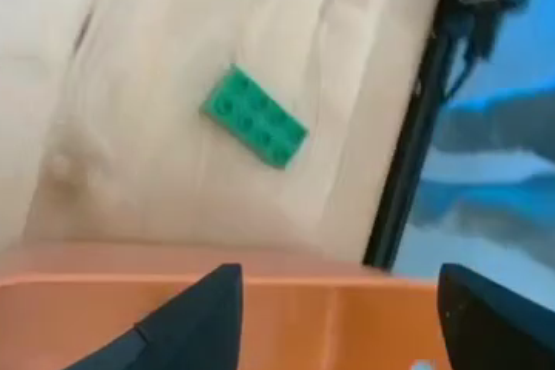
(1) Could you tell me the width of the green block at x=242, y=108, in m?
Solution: 0.038 meters
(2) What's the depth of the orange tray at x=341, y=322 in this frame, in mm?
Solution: 391 millimeters
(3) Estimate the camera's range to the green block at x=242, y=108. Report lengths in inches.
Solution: 13.9 inches
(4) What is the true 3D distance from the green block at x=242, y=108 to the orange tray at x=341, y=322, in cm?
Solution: 18.1 centimeters
